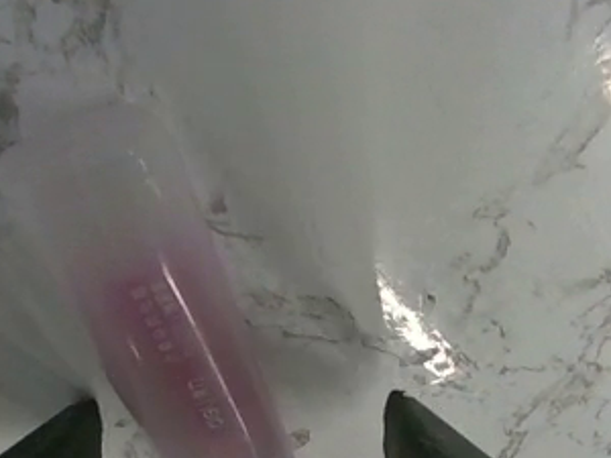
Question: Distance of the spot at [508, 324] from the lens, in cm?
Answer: about 15.3cm

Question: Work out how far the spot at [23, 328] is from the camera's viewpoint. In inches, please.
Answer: about 5.0in

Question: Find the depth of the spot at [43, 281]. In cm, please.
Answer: about 12.2cm

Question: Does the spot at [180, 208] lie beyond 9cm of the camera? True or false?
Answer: true

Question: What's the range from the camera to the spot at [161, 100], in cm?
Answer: about 10.7cm

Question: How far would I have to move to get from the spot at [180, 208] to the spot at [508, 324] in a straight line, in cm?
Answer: about 7.1cm

